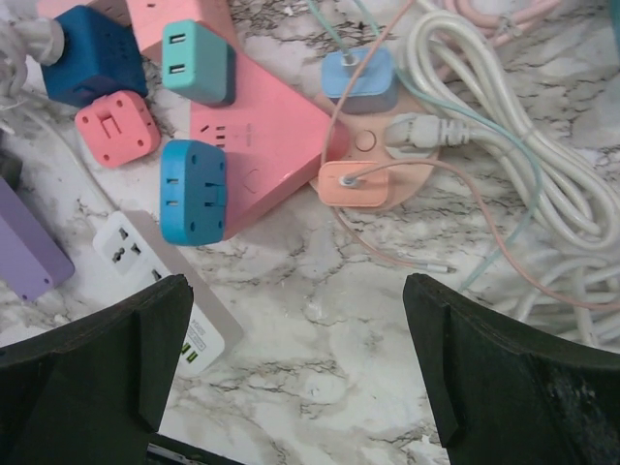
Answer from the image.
[request] am i left of the white rectangular power strip
[reply] No.
[request] For the teal adapter near column 199, row 70, what's the left/right correction for the gripper?
[reply] Left: 2.4 in.
[request] Forward distance along the gripper's axis, fingertips to the teal adapter near column 199, row 70?
[reply] 5.6 in.
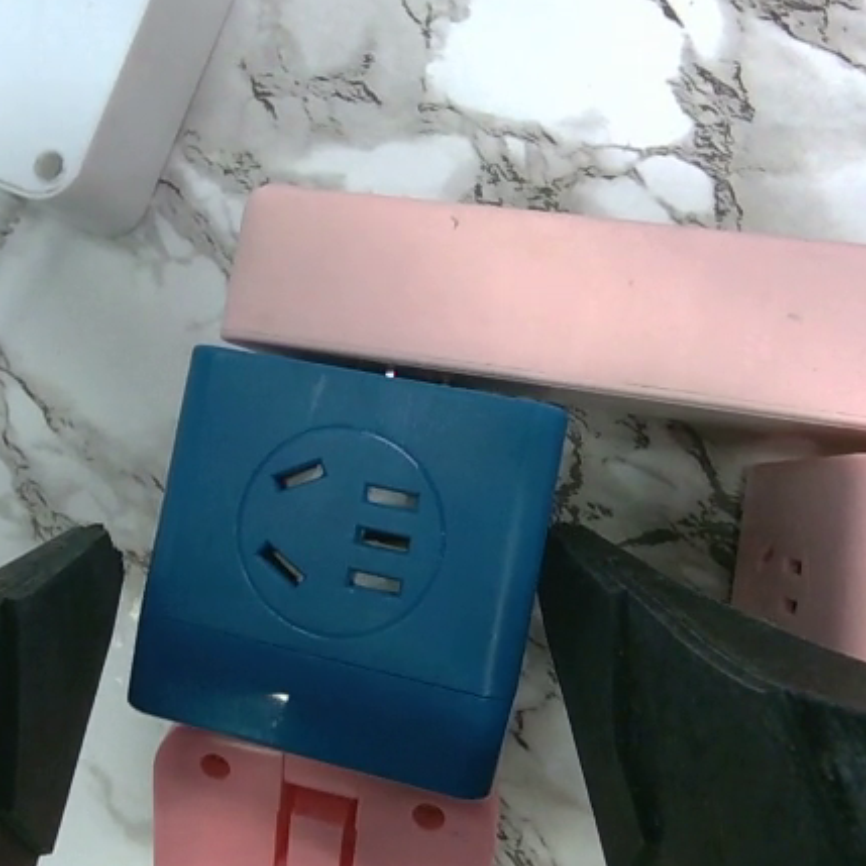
[request] am i left of the white rectangular power strip
[reply] No.
[request] Forward distance along the gripper's axis, fingertips to the white rectangular power strip?
[reply] 3.3 in.
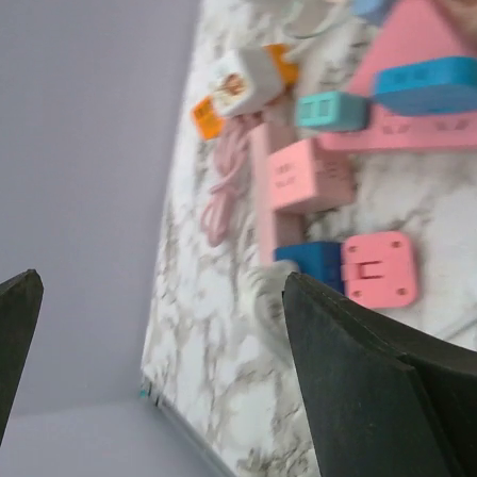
[request] am i left of the white plug near column 246, row 79
[reply] Yes.
[request] Forward distance along the gripper's axis, fingertips to the blue plastic cube socket near column 451, row 84?
[reply] 5.4 in.
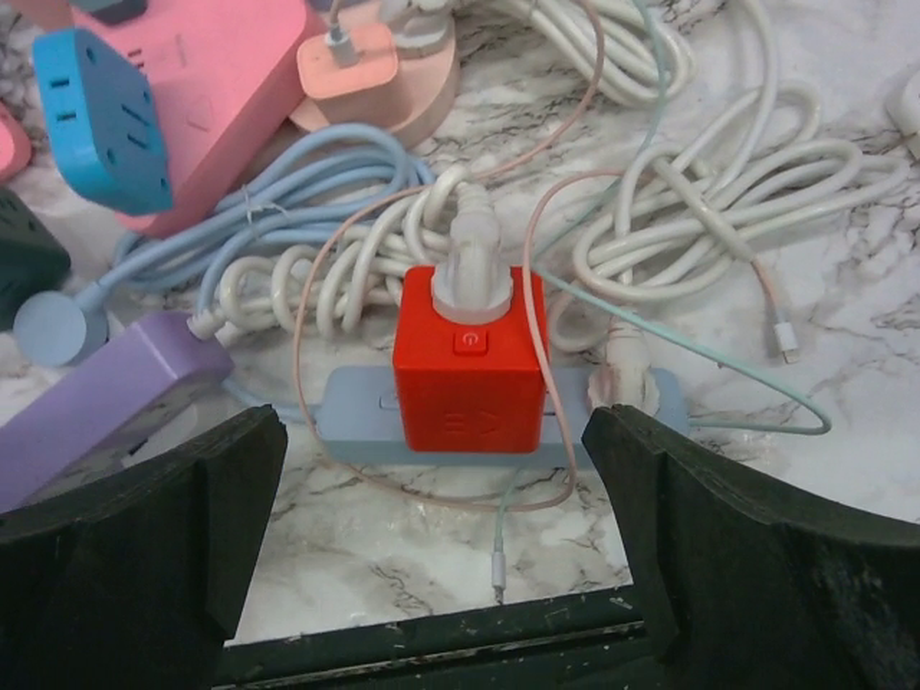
[request] am i left of the blue-grey power strip
[reply] No.
[request] Forward distance along the gripper's axis, fingertips to the red cube socket?
[reply] 1.8 in.
